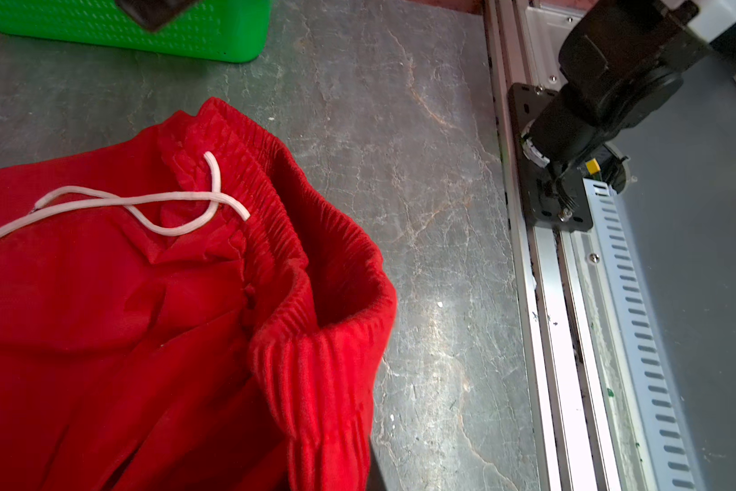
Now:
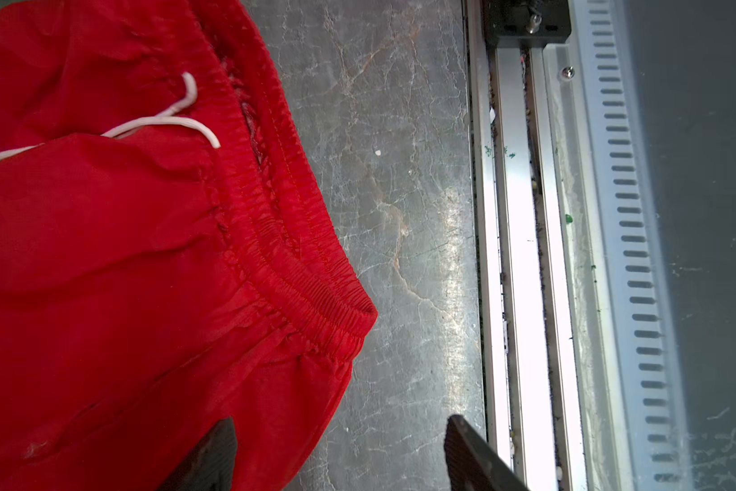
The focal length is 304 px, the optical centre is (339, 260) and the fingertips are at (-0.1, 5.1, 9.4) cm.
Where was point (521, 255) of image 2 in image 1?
[572, 425]
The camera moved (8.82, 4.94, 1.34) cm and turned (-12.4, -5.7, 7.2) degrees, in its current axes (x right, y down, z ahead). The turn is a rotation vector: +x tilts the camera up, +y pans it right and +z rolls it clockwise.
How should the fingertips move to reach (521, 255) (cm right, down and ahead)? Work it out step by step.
Match in image 1: (572, 425)
Lens distortion: small
Corrected for the turn = (572, 425) rotated by (12.4, 5.7, -7.2) degrees = (617, 327)
Disparity in x = 617 - 521 = 96 px
Pixels from centre = 617 - 339 = 278 px
Depth = (focal length * move right - pixels from centre * move ahead) / disparity = (304 * 8.82 - 278 * 1.34) / 96 = (2681.28 - 372.52) / 96 = 2308.76 / 96 = 24.0 cm
Right of the camera = (x - centre x) * depth / focal length = (521 - 339) * 24.0 / 304 = 14.4 cm
Down from the camera = (y - centre y) * depth / focal length = (255 - 260) * 24.0 / 304 = -0.4 cm
Offset = (right, down, depth) - fingertips = (14.4, -0.4, 24.0) - (-0.1, 5.1, 9.4) = (14.5, -5.5, 14.6) cm
Between the fingers? no
